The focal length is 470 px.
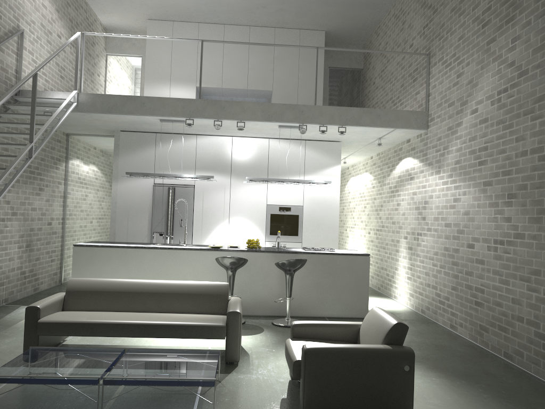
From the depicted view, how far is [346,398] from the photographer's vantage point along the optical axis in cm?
343

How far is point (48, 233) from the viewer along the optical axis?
28.5ft

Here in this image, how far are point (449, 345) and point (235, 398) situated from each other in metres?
3.14

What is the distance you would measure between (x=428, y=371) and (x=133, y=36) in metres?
6.32

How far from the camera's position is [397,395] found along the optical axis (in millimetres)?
3457

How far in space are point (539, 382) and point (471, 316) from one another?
1534mm

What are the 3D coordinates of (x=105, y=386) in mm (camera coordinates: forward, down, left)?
(3969, 1533, 1403)

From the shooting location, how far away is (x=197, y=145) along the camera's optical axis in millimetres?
8921

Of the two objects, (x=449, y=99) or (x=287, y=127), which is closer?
(x=449, y=99)

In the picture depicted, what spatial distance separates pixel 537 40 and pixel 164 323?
4.74 metres

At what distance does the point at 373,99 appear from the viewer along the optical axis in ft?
36.1

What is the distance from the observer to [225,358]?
4.67 metres

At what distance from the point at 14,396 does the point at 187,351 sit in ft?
4.48

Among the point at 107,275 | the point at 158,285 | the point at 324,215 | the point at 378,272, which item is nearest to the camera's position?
the point at 158,285

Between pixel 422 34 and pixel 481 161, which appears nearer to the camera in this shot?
pixel 481 161

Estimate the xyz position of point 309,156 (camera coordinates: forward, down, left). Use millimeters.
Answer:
(9051, -913, -709)

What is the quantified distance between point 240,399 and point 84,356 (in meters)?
1.35

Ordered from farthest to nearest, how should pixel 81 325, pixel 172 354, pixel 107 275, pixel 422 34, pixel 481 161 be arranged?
pixel 422 34 → pixel 107 275 → pixel 481 161 → pixel 81 325 → pixel 172 354

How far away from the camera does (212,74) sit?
437 inches

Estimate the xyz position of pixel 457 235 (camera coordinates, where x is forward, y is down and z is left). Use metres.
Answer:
(6.49, 0.42, -2.54)

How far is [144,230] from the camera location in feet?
28.9

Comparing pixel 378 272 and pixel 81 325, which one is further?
pixel 378 272

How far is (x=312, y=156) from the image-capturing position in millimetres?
9055
